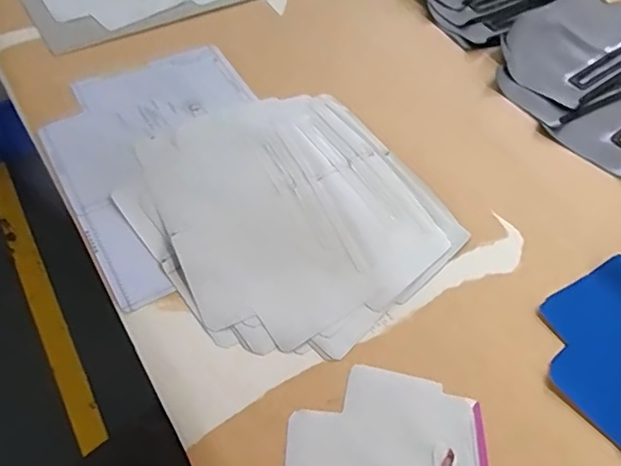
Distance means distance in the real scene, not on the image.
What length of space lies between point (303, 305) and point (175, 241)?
141 millimetres

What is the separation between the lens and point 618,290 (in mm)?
540

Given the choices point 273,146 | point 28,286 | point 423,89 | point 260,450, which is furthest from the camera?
point 28,286

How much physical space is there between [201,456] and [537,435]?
28.1 cm

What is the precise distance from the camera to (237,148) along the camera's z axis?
23.35 inches

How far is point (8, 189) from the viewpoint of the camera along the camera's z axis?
1.360 metres

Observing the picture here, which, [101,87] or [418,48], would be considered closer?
[101,87]

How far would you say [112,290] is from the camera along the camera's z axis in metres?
0.504

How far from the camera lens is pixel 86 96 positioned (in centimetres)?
63.7

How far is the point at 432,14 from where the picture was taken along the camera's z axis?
777 mm

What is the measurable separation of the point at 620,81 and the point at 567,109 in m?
0.105

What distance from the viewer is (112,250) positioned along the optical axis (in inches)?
20.73

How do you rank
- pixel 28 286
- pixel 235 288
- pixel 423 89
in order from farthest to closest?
1. pixel 28 286
2. pixel 423 89
3. pixel 235 288

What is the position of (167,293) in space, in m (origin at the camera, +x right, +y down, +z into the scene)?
(-0.134, 0.056, 0.503)

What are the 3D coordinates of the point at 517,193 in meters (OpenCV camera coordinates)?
(0.235, -0.045, 0.611)

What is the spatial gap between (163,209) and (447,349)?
0.312 m

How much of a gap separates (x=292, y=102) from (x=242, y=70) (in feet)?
0.340

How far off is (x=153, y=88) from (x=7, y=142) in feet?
3.359

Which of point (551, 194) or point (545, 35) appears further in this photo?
point (545, 35)

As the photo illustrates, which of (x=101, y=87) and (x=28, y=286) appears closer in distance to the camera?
(x=101, y=87)

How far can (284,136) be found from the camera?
23.88 inches

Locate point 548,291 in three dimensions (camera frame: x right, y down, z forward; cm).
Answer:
(23.9, 5.9, 54.1)

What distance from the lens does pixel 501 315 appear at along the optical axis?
52.4 centimetres
